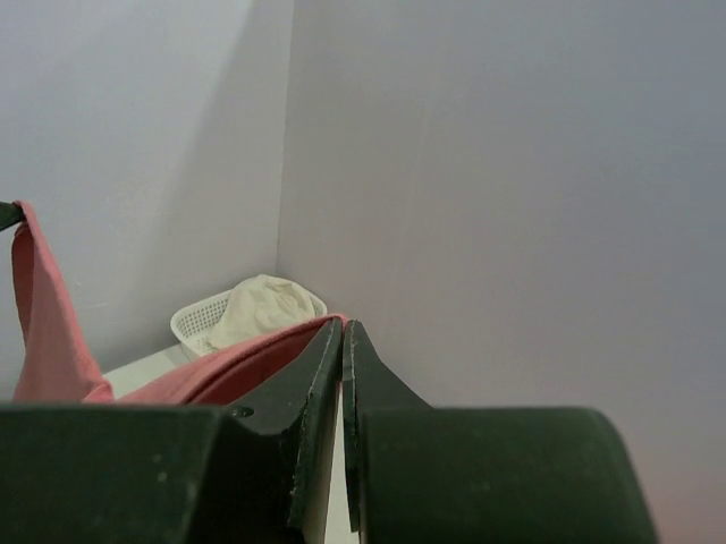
1. Please report the distance between the lens and pixel [402, 319]. Use metres. Return JSON.
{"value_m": 1.021}
2. What is the Euclidean distance between pixel [390, 315] and pixel [523, 473], in metres? Return JSON.
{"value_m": 1.015}
3. Checking: how far is pixel [450, 316] from my camera right now, in metres? Return JSON.
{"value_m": 0.924}
4. What depth does the camera see pixel [689, 499] at, in metres? Return JSON.
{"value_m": 0.701}
